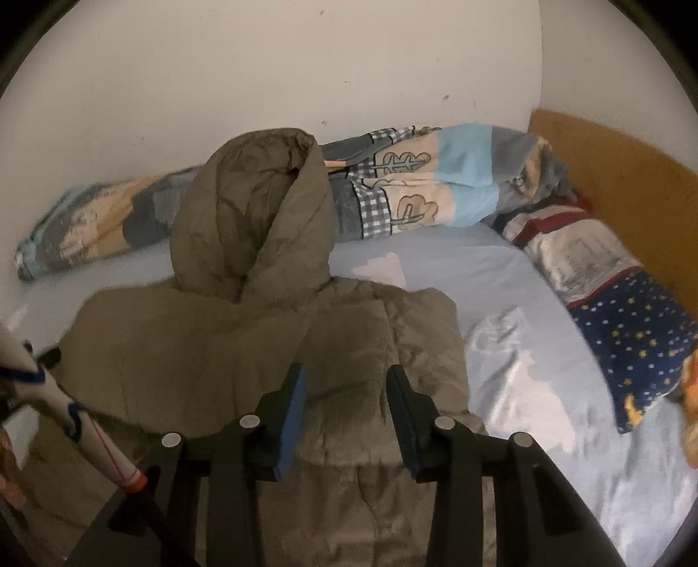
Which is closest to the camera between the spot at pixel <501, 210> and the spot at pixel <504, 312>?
the spot at pixel <504, 312>
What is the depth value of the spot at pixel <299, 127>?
78.8 cm
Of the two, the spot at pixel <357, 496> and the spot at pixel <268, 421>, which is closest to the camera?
the spot at pixel <268, 421>
